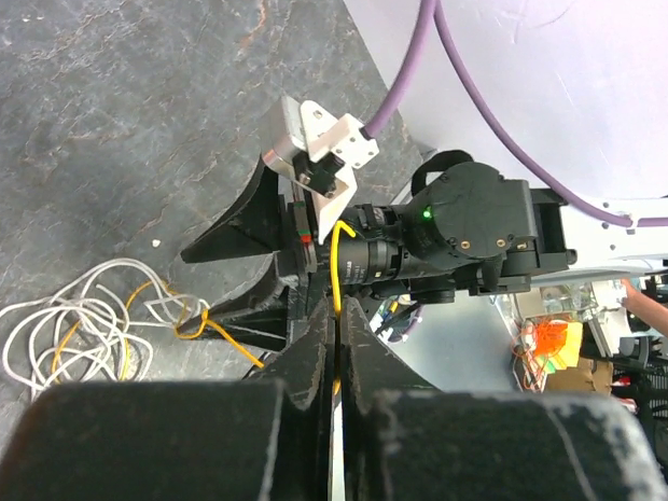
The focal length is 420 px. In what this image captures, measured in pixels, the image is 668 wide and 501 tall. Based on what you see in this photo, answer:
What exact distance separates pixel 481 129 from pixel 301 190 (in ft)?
1.659

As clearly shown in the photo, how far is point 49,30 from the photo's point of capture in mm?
337

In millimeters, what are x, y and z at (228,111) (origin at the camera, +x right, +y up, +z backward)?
(-111, 147, -447)

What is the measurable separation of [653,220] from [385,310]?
1.083 ft

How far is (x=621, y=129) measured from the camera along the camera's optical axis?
0.587 metres

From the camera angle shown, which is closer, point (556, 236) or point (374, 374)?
point (374, 374)

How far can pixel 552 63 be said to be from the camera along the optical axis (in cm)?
57.9

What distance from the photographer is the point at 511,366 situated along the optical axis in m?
0.818

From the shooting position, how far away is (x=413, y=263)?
296mm

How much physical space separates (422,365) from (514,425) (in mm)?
614

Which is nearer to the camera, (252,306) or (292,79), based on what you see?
(252,306)

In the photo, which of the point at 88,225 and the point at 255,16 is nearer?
the point at 88,225

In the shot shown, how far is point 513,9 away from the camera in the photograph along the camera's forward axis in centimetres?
56.3

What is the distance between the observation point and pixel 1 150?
30.2 centimetres

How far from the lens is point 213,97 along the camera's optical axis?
43.6cm

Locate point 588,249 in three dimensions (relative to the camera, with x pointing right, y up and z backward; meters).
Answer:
(0.190, 0.001, -0.309)

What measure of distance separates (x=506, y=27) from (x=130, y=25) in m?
0.479

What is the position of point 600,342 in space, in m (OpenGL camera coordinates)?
(0.810, -0.278, -1.252)

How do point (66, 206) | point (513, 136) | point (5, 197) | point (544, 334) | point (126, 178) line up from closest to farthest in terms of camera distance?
point (5, 197)
point (66, 206)
point (126, 178)
point (513, 136)
point (544, 334)

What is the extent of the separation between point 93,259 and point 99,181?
0.064 meters

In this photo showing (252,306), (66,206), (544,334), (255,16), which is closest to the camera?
(252,306)

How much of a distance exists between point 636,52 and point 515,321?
522 millimetres

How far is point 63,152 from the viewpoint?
0.330m
